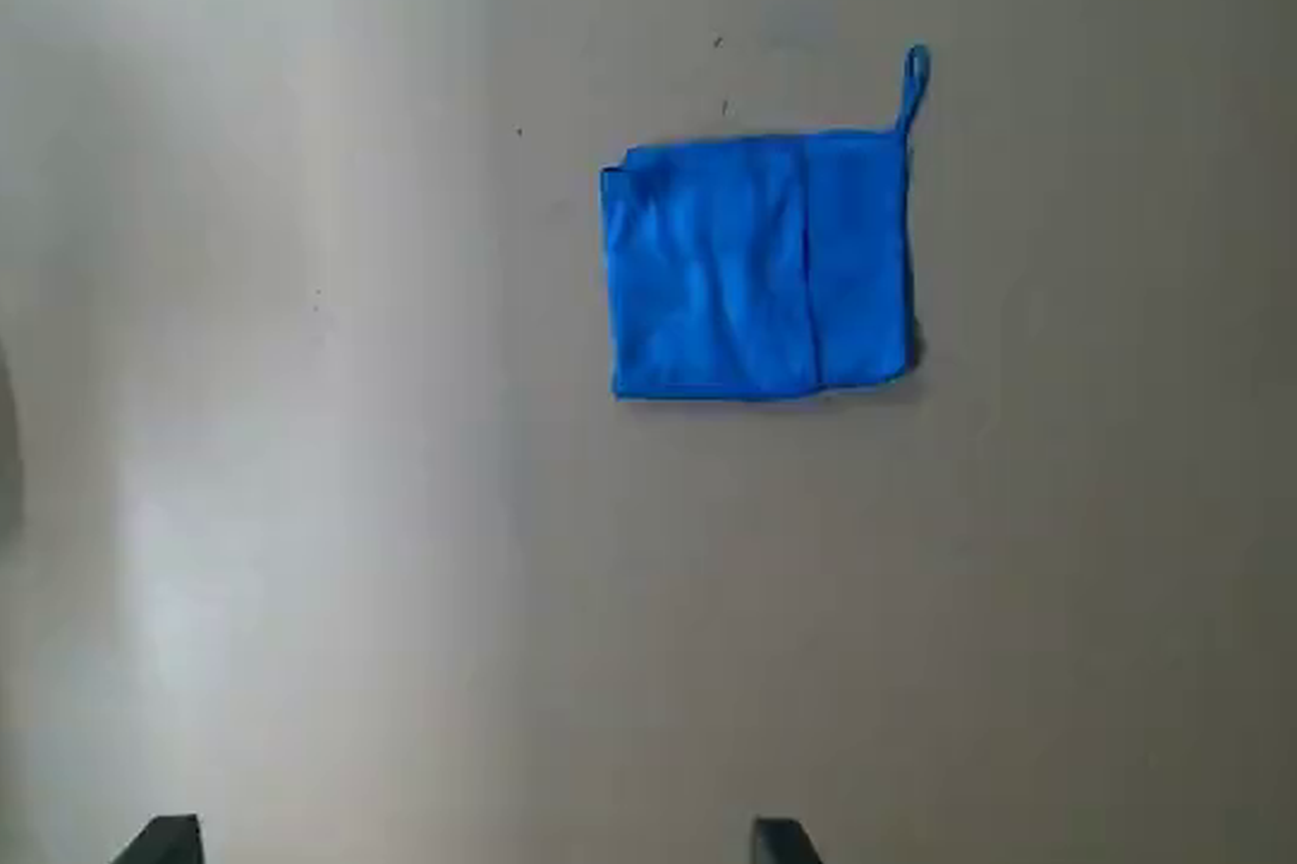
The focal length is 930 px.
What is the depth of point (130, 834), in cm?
65.3
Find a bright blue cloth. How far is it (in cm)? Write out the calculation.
Position in the image: (757, 252)
Edges: (606, 237), (902, 219)
Span in pixels = sqrt((902 - 606)^2 + (237 - 219)^2) = 297 px
Physical span: about 16.8 cm
Depth = focal length * physical span / span in pixels = 930 * 16.8 / 297 = 52.6 cm
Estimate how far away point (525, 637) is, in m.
0.596
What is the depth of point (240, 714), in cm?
62.8
